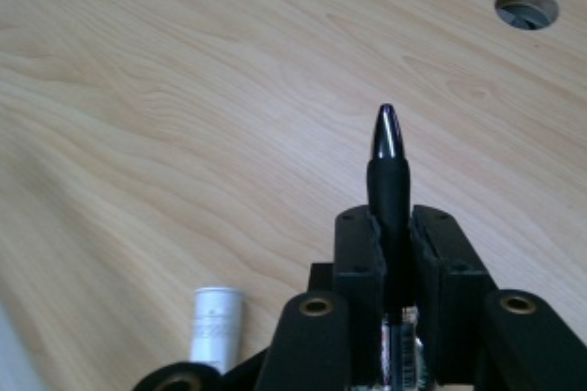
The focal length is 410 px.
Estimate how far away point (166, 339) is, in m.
0.225
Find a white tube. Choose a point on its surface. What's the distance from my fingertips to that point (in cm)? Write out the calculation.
Where the fingertips would meet: pixel (388, 241), depth: about 11.2 cm
White tube: pixel (217, 299), depth: about 20.8 cm
Ahead = object depth - fingertip depth = 20.8 - 11.2 = 9.6 cm
Right of the fingertips: about -8.0 cm
Down from the fingertips: about 3.7 cm
Total distance = sqrt(ahead^2 + right^2 + down^2) = sqrt(9.6^2 + (-8.0)^2 + 3.7^2) = 13.0 cm
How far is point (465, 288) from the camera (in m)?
0.073
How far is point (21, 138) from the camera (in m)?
0.286
